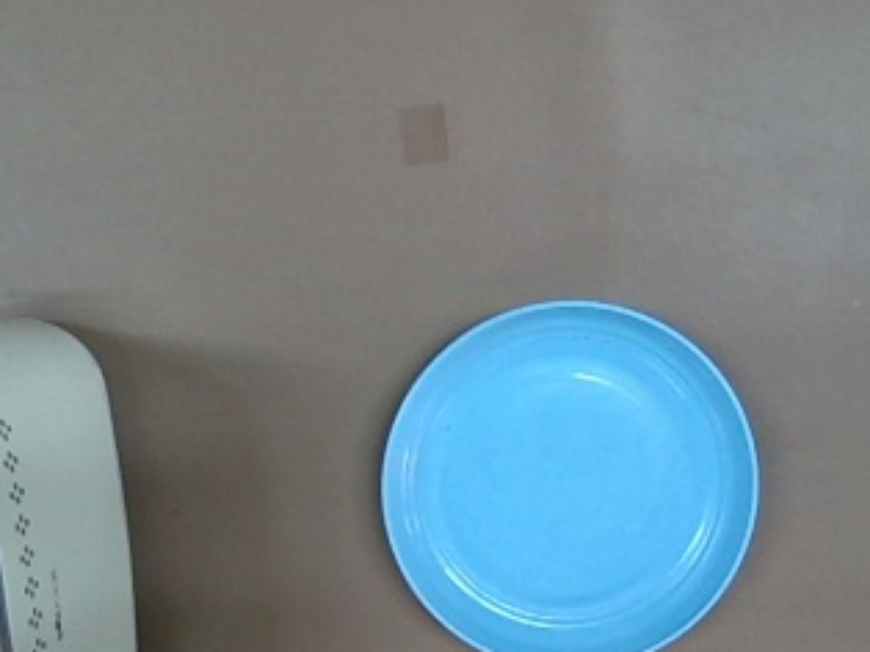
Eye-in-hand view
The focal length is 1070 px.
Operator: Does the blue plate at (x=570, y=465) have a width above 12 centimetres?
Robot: yes
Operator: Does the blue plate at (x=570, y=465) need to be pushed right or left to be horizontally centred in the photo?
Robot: left
